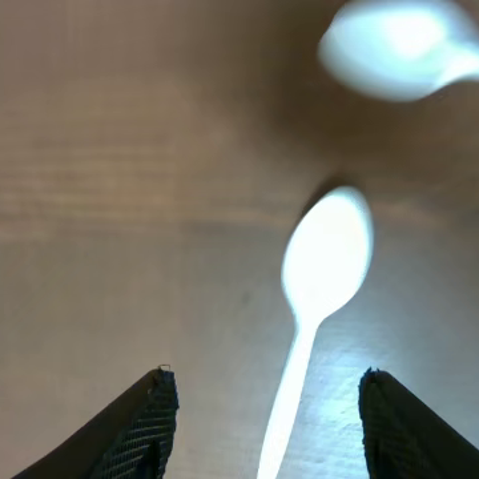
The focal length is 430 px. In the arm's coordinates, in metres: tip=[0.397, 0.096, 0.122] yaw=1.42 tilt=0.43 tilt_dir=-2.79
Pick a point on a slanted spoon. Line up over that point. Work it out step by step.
Slanted spoon: at (319, 286)
Spot straight below the gripper: (315, 286)
Offset right in the picture ≈ 0.003 m
Offset up in the picture ≈ 0.000 m
Picture right, in the arm's axes = (cos(yaw), sin(yaw)) = (cos(1.42), sin(1.42)) = (0.150, 0.989)
Picture up, in the arm's axes = (-sin(yaw), cos(yaw)) = (-0.989, 0.150)
Move = offset right × picture right + offset up × picture up = 0.003 × (0.150, 0.989) + 0.000 × (-0.989, 0.150) = (0.000, 0.003) m
Goal = tip + move = (0.397, 0.096) + (0.000, 0.003) = (0.397, 0.099) m
Length of the move = √(0.000² + 0.003²) = 0.003 m
Already lined up (within 0.02 m)? 0.003 < 0.02, so yes
